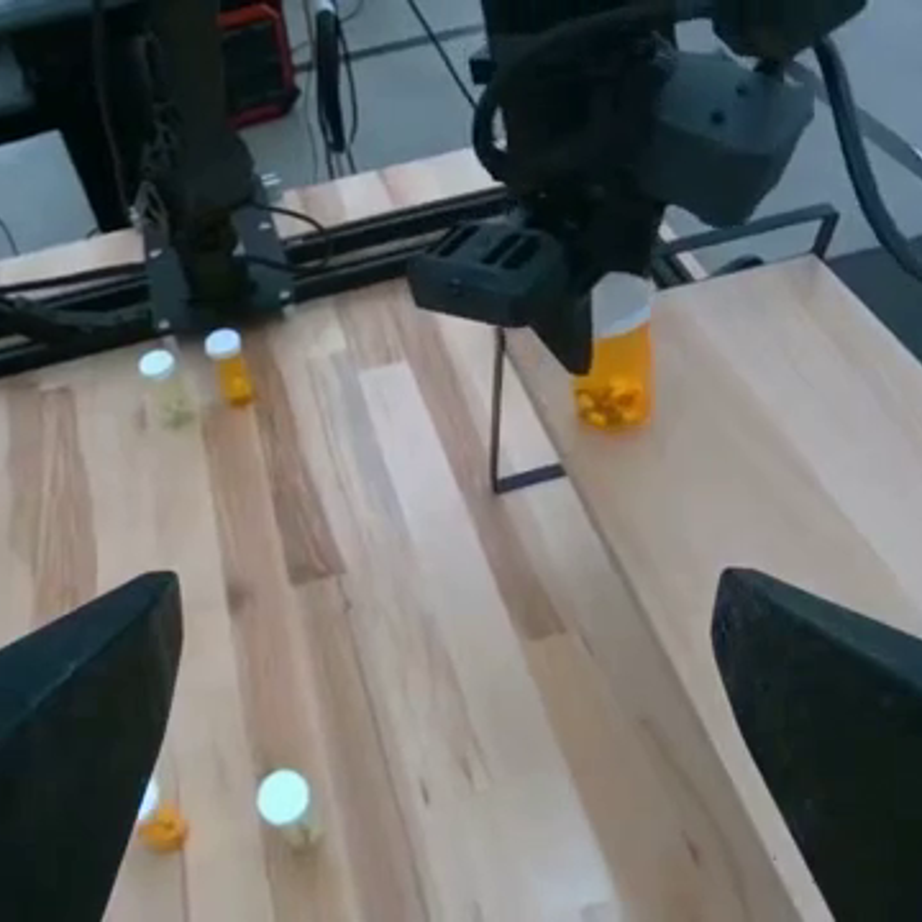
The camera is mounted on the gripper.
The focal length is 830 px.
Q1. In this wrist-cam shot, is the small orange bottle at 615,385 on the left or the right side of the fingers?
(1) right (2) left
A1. 1

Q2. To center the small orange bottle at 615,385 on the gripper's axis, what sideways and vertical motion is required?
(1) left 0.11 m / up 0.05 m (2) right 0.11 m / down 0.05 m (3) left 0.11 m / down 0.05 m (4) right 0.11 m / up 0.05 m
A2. 2

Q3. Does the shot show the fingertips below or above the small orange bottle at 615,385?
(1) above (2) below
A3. 2

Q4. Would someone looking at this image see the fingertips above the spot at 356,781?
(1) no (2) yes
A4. 2

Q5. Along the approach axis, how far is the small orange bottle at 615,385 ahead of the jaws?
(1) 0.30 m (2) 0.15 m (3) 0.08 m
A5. 1

